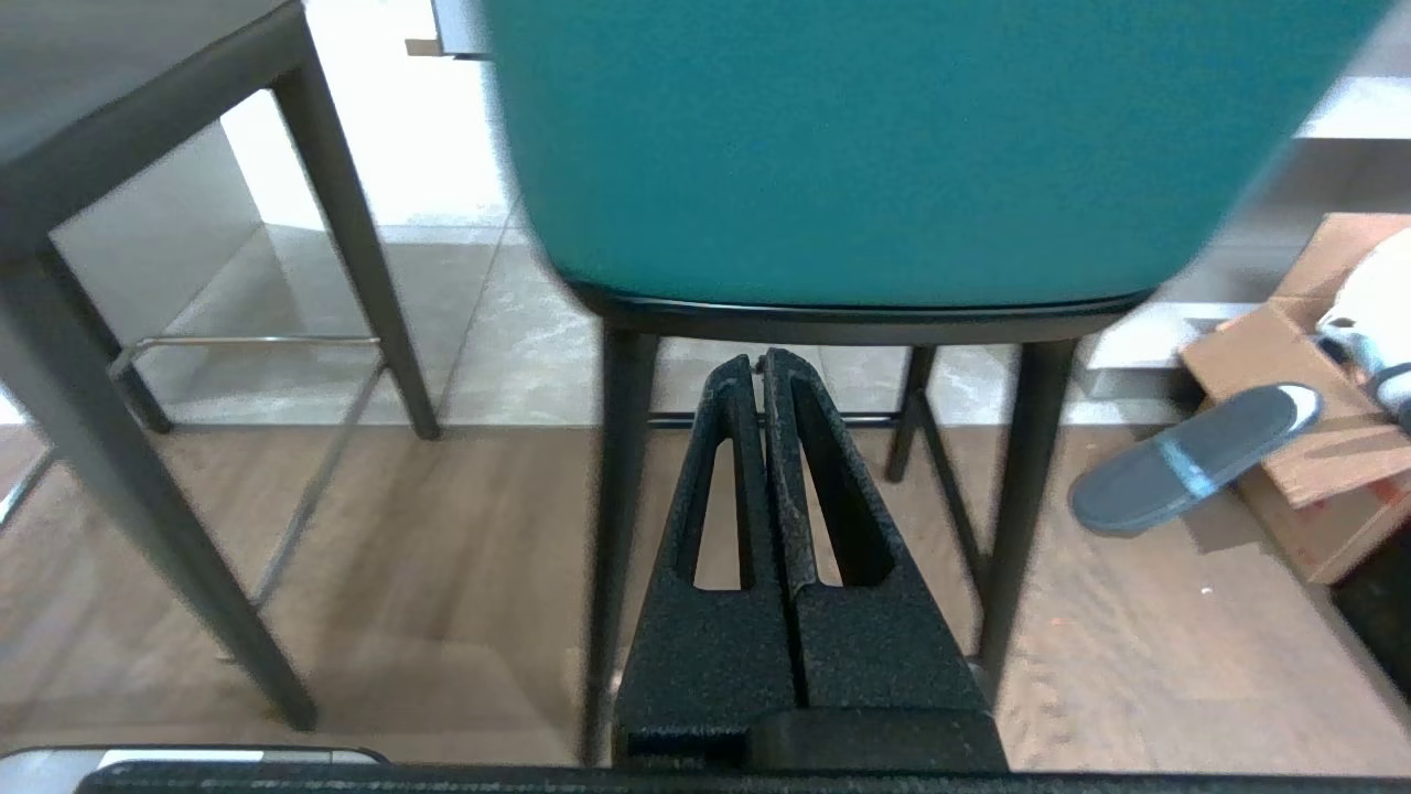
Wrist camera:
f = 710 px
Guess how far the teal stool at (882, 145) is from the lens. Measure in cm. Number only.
26.9
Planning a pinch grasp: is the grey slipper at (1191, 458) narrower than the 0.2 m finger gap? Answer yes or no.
Yes.
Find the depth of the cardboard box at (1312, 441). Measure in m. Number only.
0.815
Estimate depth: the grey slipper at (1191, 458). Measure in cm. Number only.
87.4
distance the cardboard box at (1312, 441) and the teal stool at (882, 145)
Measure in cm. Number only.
85.0
